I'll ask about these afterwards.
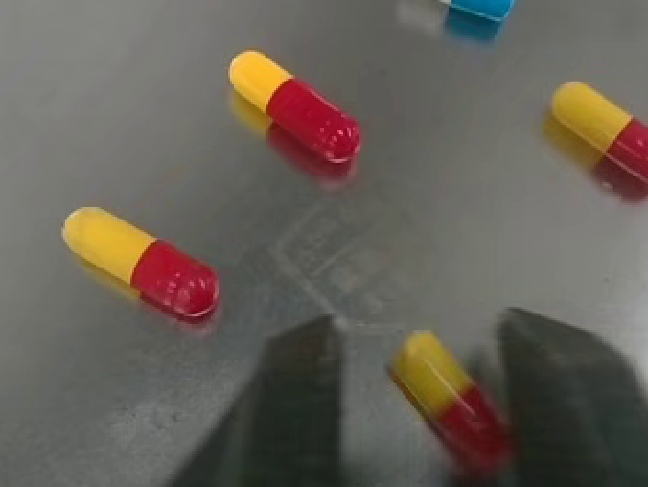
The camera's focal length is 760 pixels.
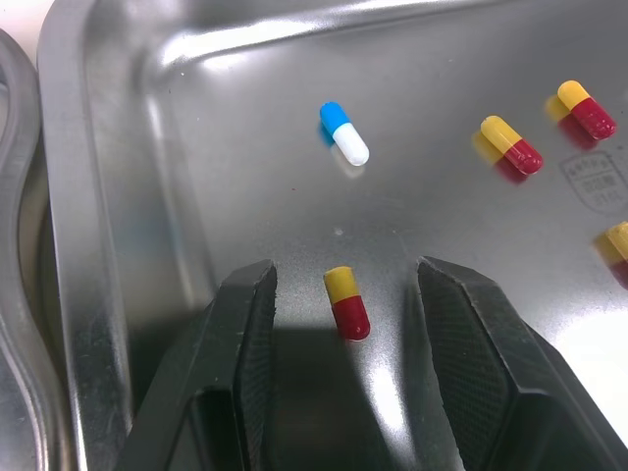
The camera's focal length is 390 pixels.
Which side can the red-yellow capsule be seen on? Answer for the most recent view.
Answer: right
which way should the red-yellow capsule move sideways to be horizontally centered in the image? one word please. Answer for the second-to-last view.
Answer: right
